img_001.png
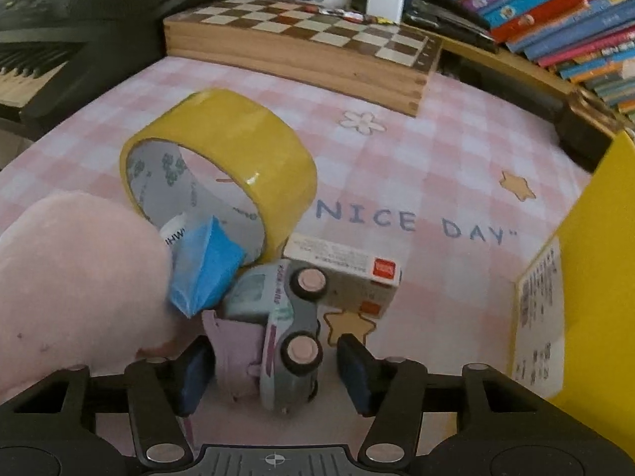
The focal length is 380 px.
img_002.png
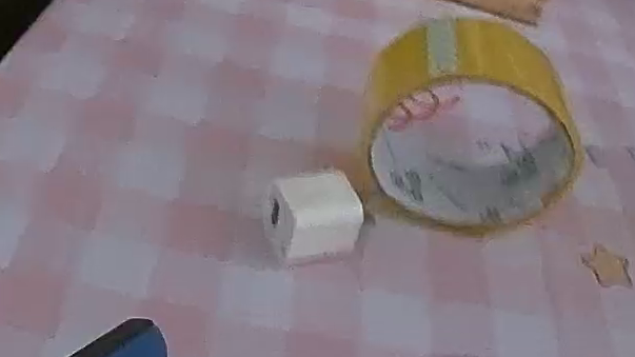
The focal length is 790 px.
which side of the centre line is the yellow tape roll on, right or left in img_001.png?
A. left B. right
A

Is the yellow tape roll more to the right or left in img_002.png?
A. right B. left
A

